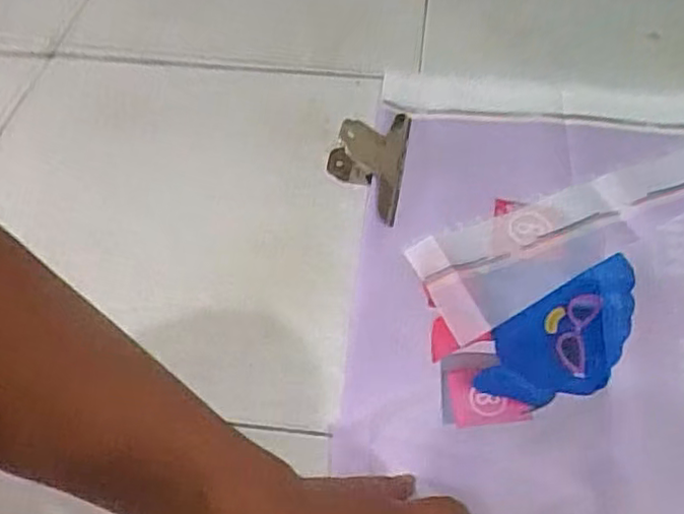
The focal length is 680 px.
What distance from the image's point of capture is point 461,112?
666mm

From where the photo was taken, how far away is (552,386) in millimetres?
457

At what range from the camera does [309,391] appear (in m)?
0.48

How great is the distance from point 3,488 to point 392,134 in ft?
1.42

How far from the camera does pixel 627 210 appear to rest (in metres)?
0.57

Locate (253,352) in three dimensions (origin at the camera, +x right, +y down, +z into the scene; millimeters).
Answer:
(-66, 71, 505)

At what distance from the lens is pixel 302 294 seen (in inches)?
21.25

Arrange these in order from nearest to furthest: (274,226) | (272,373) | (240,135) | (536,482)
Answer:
(536,482)
(272,373)
(274,226)
(240,135)

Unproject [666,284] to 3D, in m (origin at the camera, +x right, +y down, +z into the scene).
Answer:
(0.238, 0.021, 0.500)

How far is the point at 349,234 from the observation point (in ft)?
1.92

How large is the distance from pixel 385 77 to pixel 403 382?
35.0 centimetres

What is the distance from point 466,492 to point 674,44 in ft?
1.83

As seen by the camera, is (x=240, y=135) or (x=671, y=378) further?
(x=240, y=135)

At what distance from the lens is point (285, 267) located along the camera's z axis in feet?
1.86

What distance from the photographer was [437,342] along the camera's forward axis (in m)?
0.49

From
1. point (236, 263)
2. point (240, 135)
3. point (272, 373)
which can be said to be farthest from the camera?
point (240, 135)

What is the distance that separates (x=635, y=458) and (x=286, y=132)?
0.46m

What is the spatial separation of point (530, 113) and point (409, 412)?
0.35 meters

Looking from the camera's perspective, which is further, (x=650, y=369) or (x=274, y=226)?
(x=274, y=226)

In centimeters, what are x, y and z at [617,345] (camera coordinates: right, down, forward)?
(19.2, 6.2, 47.3)

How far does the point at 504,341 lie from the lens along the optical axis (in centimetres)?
47.8

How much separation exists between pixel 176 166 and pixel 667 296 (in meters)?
0.52

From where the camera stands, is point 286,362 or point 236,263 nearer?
point 286,362
